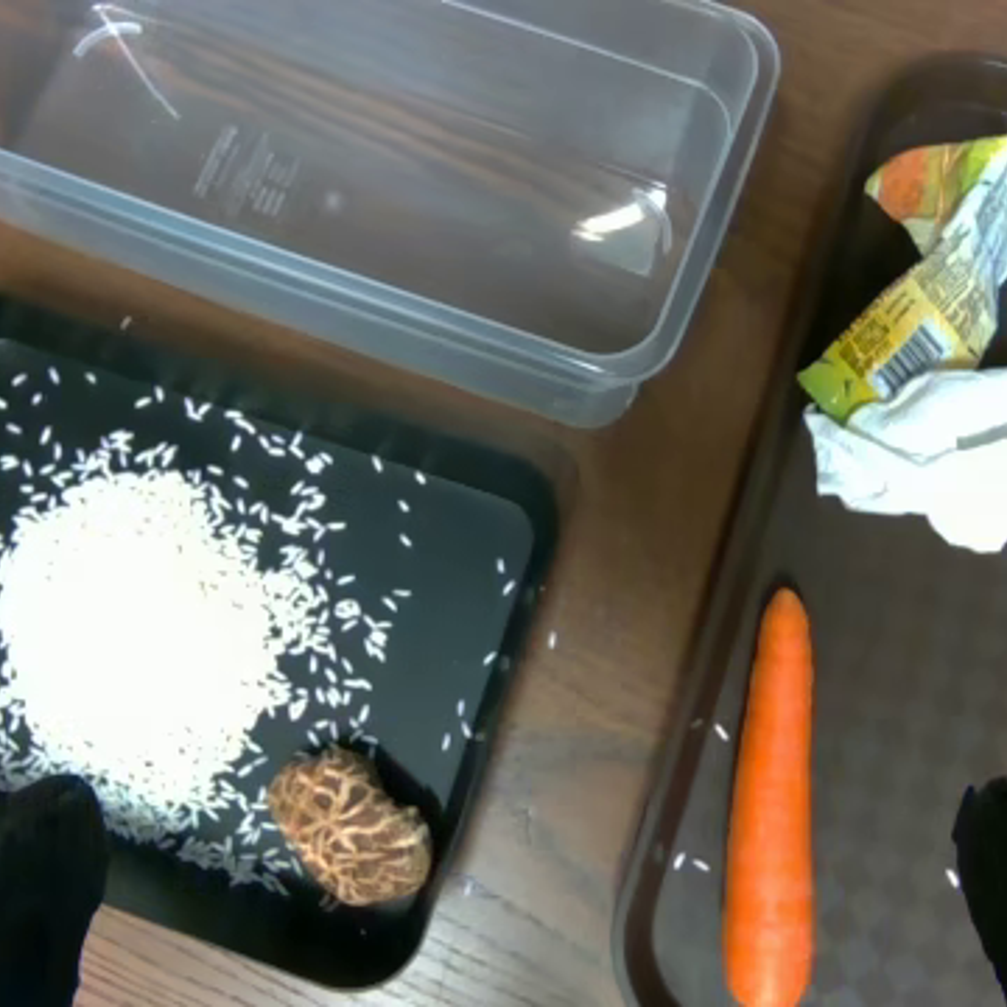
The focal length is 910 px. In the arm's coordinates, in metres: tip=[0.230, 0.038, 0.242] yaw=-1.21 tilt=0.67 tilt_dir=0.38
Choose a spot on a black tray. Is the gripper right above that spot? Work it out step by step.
Black tray: at (994, 655)
Going straight down, the gripper lands at: (543, 735)
Gap right in the image ~ 0.170 m
Gap up in the image ~ 0.030 m
Image right, in the arm's axes = (cos(yaw), sin(yaw)) = (cos(-1.21), sin(-1.21)) = (0.353, -0.936)
Image up, in the arm's axes = (-sin(yaw), cos(yaw)) = (0.936, 0.353)
Move = gap right * image right + gap up * image up = 0.170 * (0.353, -0.936) + 0.030 * (0.936, 0.353) = (0.088, -0.149) m
Target = tip + move = (0.230, 0.038) + (0.088, -0.149) = (0.318, -0.111) m
Distance to move = sqrt(0.088**2 + (-0.149)**2) = 0.173 m
Lined up (within 0.02 m)? 0.173 >= 0.02, so no
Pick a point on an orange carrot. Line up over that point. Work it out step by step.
Orange carrot: at (770, 907)
Going straight down, the gripper lands at: (543, 735)
Gap right in the image ~ 0.077 m
Gap up in the image ~ -0.055 m
Image right, in the arm's axes = (cos(yaw), sin(yaw)) = (cos(-1.21), sin(-1.21)) = (0.353, -0.936)
Image up, in the arm's axes = (-sin(yaw), cos(yaw)) = (0.936, 0.353)
Move = gap right * image right + gap up * image up = 0.077 * (0.353, -0.936) + (-0.055) * (0.936, 0.353) = (-0.024, -0.091) m
Target = tip + move = (0.230, 0.038) + (-0.024, -0.091) = (0.206, -0.053) m
Distance to move = sqrt((-0.024)**2 + (-0.091)**2) = 0.094 m
Already lined up (within 0.02 m)? 0.094 >= 0.02, so no
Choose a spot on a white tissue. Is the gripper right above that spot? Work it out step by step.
White tissue: at (938, 457)
Going straight down, the gripper lands at: (543, 735)
Gap right in the image ~ 0.142 m
Gap up in the image ~ 0.099 m
Image right, in the arm's axes = (cos(yaw), sin(yaw)) = (cos(-1.21), sin(-1.21)) = (0.353, -0.936)
Image up, in the arm's axes = (-sin(yaw), cos(yaw)) = (0.936, 0.353)
Move = gap right * image right + gap up * image up = 0.142 * (0.353, -0.936) + 0.099 * (0.936, 0.353) = (0.143, -0.098) m
Target = tip + move = (0.230, 0.038) + (0.143, -0.098) = (0.373, -0.060) m
Distance to move = sqrt(0.143**2 + (-0.098)**2) = 0.173 m
Lined up (within 0.02 m)? 0.173 >= 0.02, so no
